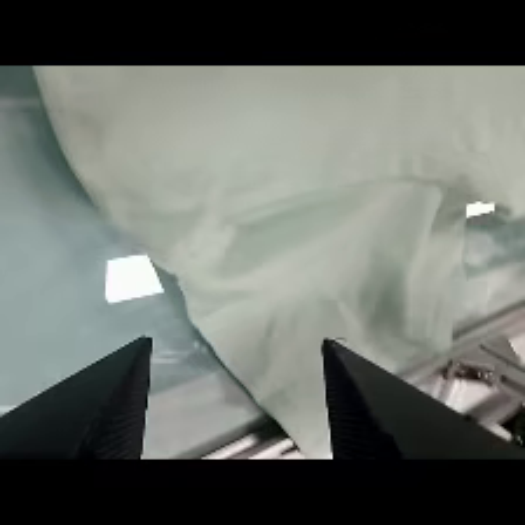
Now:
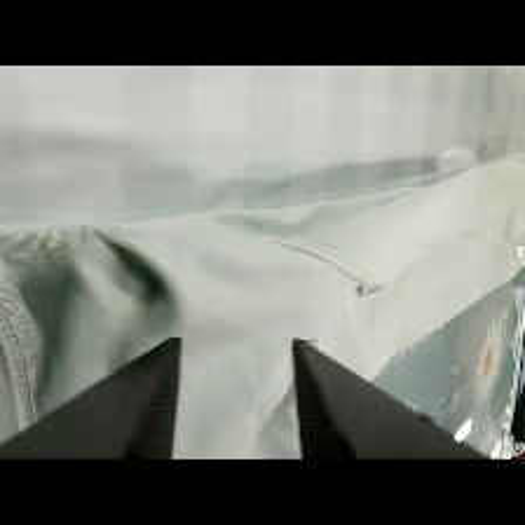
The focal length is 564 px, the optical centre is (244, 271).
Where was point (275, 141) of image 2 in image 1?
out of view
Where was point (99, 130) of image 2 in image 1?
out of view
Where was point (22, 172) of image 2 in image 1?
out of view
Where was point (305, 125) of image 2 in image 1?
out of view
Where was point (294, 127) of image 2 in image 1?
out of view
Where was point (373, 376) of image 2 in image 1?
out of view
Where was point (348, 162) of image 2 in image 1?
out of view
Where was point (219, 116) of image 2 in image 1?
out of view
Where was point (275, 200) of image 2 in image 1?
out of view
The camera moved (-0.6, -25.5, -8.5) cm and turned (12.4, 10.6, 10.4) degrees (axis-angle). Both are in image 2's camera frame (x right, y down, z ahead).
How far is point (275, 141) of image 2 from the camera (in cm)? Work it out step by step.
In image 1: out of view, so can't triangulate
Depth by eye ≈ 28.6 cm
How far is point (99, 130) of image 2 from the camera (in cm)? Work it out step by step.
In image 1: out of view, so can't triangulate
Depth by eye ≈ 20.4 cm
